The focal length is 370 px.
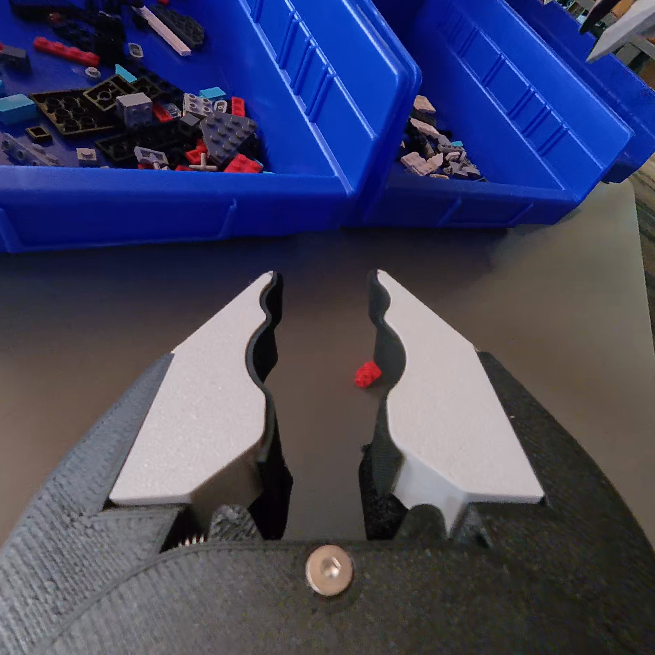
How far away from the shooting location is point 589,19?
1.209 feet

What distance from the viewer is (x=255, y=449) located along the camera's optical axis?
0.072m

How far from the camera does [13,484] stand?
0.403 ft

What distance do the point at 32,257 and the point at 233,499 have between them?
0.155m

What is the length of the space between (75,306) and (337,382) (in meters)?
0.121

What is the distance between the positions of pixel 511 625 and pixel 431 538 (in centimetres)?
1.4

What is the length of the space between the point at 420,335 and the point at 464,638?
0.065 m

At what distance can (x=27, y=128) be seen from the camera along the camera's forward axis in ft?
0.596

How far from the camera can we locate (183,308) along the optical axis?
0.177 m

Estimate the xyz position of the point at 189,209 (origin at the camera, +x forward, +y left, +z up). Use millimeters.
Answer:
(149, 55, 48)

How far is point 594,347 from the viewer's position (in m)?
0.296

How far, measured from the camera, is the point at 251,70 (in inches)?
9.38

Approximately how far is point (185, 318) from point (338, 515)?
0.360 ft

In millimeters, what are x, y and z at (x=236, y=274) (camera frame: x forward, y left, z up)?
(198, 48, 28)

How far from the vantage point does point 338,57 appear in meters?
0.177

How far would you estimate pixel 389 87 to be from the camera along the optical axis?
155 mm

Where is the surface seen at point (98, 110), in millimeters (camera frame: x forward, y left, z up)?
(201, 124, 118)
